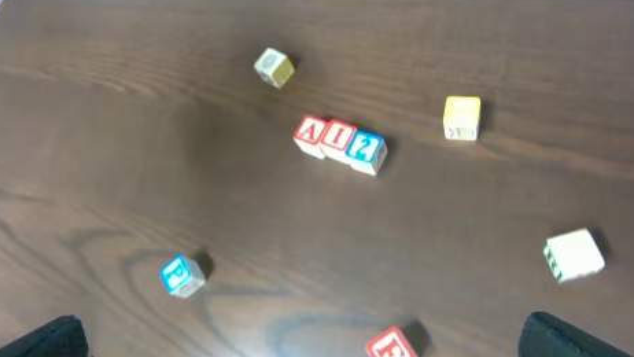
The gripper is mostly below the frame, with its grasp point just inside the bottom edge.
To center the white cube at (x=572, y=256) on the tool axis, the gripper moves 21.1 cm right and 11.8 cm down.
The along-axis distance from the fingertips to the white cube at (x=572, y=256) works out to 21.6 cm.
